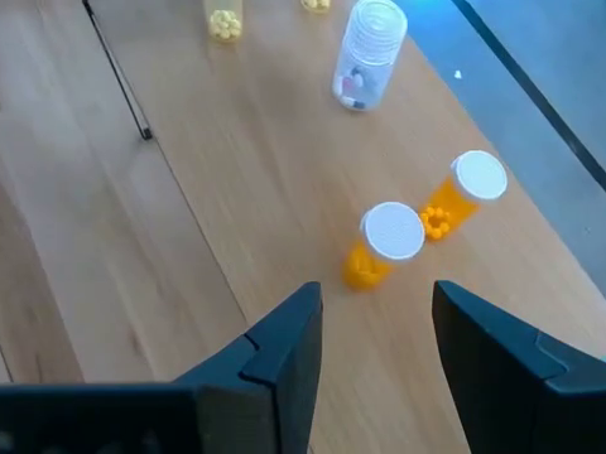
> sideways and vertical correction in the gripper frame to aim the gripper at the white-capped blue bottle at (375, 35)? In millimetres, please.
right by 6, then up by 75
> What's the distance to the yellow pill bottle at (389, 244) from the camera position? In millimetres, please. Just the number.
169
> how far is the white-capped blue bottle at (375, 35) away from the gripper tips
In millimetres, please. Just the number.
167
